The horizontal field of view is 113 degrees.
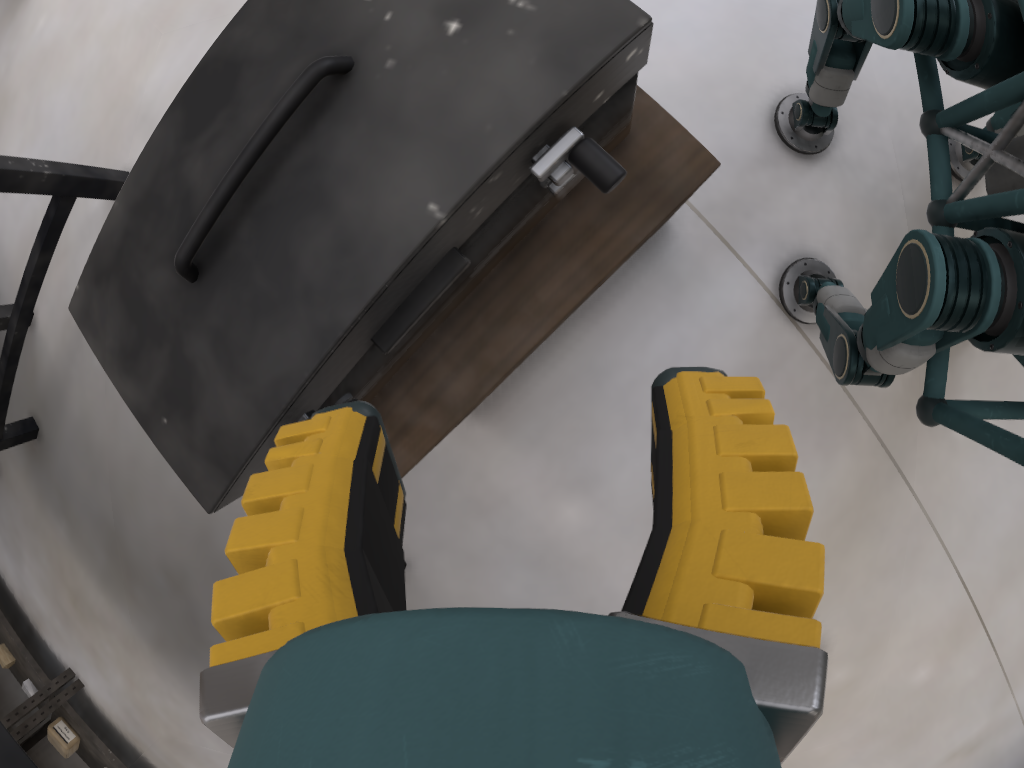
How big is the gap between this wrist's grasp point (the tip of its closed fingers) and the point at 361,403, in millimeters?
39

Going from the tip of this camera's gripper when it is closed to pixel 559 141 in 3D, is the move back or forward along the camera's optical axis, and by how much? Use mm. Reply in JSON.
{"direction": "forward", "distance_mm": 105}

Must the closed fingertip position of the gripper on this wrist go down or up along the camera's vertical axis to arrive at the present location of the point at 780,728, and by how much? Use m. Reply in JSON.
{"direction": "down", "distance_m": 0.020}

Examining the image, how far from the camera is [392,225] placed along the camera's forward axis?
0.220 metres

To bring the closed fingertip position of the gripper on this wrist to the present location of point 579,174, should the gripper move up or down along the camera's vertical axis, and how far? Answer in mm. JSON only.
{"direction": "up", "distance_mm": 139}

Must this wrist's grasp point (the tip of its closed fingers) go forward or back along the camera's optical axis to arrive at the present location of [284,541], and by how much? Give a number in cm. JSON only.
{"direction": "back", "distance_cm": 3.9}

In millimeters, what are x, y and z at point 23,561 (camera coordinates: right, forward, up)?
(-1850, 1253, -672)

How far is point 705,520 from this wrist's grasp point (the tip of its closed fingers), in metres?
0.053

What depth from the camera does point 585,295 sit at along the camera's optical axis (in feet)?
1.273

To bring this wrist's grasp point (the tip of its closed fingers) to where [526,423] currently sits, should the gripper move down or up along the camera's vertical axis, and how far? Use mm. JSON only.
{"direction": "down", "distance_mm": 42}

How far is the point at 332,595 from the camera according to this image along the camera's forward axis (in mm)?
69

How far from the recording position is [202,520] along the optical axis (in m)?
0.965

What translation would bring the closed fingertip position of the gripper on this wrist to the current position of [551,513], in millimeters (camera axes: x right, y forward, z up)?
(62, 695, -189)

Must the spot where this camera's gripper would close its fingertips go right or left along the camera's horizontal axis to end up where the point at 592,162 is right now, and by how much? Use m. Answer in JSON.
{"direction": "right", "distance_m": 0.035}

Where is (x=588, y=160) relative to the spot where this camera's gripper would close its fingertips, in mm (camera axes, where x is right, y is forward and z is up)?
(34, 105, 121)

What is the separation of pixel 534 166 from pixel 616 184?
3.9cm

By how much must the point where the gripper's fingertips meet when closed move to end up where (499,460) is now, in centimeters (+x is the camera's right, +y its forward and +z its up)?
(-2.1, 69.3, -10.2)

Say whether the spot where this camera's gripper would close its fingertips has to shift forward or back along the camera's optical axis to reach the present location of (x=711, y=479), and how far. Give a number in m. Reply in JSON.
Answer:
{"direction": "back", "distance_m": 0.038}

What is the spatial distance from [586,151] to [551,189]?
0.060 metres

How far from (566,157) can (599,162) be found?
1.8 cm
